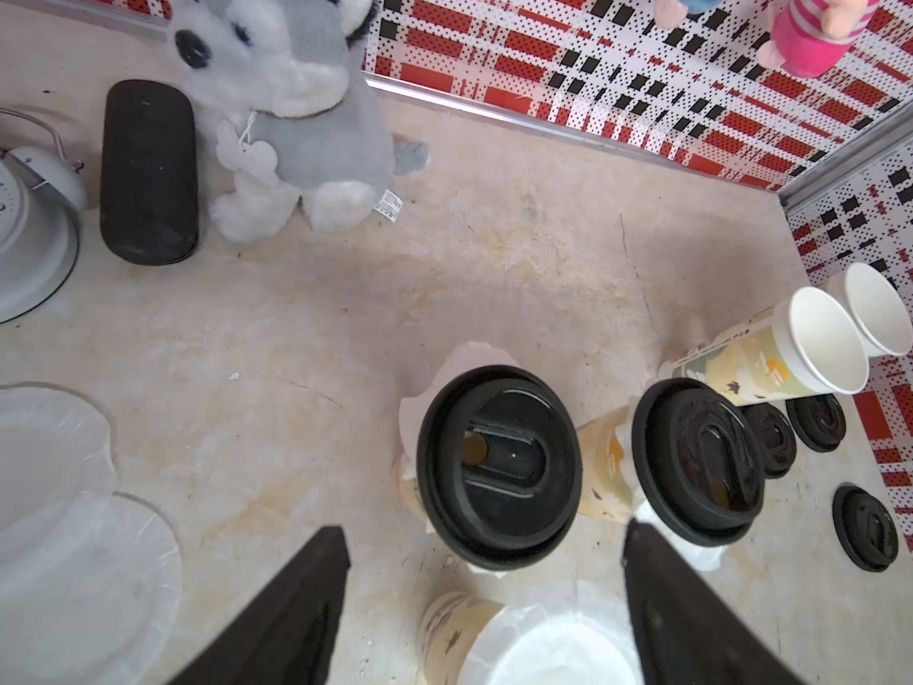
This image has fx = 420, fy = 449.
Q1. Trimming the picture strip by strip from its bottom, does the husky plush located at x=275, y=10 survive longer than the cup located at x=795, y=353?
A1. yes

Q2. As the camera sees it, on which side, right or left, is the husky plush located at x=275, y=10 free to be touched without a sideways swipe also catching the cup located at x=795, y=353?
A2. left

Q3. If the husky plush located at x=275, y=10 were slid right in the camera's view with the gripper held still, would the two get closer?
A3. yes

